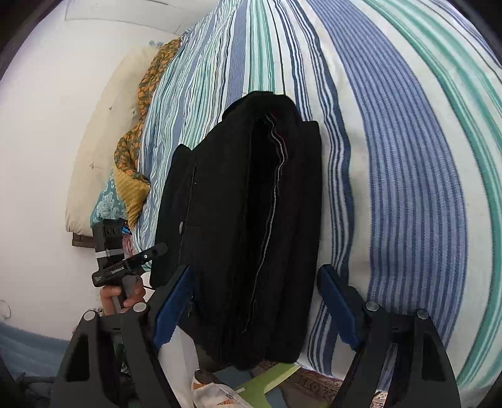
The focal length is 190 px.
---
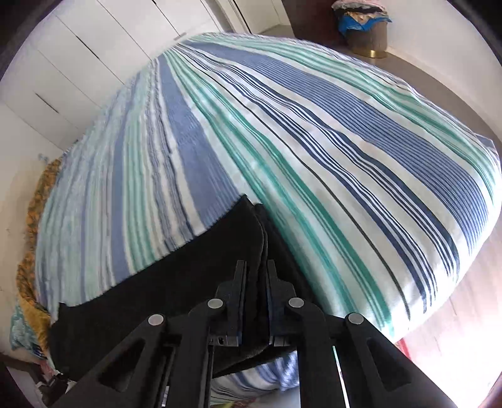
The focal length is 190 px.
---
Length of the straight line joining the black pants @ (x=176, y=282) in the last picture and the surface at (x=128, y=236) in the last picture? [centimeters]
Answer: 13.4 cm
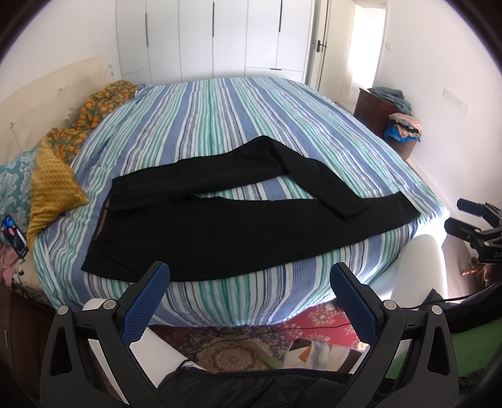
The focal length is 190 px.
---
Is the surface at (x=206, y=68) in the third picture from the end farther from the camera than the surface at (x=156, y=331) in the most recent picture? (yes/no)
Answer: no
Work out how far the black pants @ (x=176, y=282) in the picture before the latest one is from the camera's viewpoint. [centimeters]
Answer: 17.2 cm
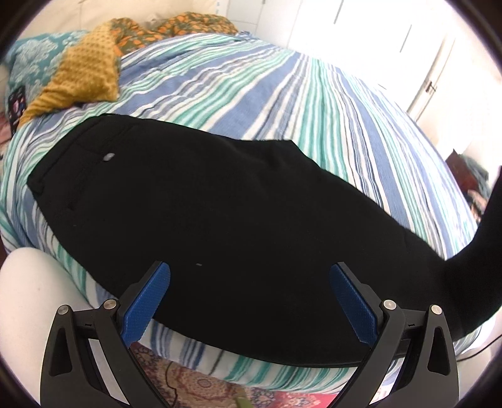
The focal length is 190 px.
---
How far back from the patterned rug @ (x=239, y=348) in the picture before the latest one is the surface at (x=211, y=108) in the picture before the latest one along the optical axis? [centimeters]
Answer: 32.1 cm
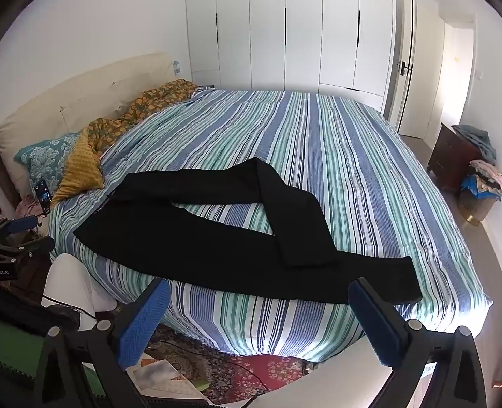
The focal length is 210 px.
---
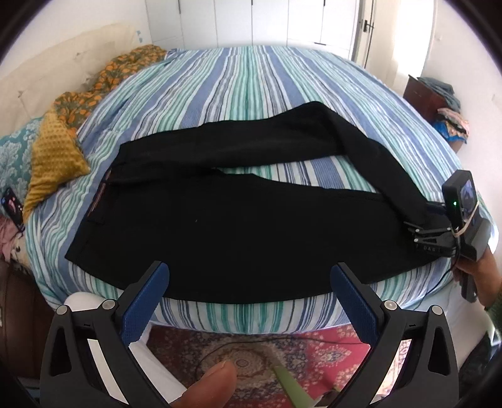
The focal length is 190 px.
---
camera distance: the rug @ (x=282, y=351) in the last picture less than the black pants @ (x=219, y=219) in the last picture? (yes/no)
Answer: no
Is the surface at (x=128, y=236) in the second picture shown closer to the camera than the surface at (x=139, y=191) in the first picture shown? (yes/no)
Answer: yes
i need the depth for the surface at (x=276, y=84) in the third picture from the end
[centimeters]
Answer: 41.7 cm
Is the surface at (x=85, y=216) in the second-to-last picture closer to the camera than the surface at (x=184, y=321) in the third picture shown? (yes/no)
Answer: no
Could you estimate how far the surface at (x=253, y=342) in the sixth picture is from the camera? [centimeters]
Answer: 50.0 cm
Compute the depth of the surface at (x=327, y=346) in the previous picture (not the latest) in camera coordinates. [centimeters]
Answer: 31.7 cm
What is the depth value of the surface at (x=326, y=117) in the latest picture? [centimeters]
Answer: 34.9 cm
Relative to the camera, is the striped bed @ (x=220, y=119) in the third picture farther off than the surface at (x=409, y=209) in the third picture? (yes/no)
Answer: yes
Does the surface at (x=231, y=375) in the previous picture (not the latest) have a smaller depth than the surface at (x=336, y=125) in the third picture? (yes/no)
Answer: yes
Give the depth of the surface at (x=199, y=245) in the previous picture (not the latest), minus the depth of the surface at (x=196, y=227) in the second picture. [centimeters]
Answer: 22.3 cm
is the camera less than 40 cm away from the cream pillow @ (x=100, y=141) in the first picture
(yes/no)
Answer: no
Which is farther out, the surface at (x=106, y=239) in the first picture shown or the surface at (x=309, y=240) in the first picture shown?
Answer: the surface at (x=106, y=239) in the first picture shown
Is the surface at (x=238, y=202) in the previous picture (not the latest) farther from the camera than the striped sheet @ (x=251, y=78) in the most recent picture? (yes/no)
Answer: no
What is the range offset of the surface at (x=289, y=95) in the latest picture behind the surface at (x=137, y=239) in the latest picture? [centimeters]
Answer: 27.1 cm
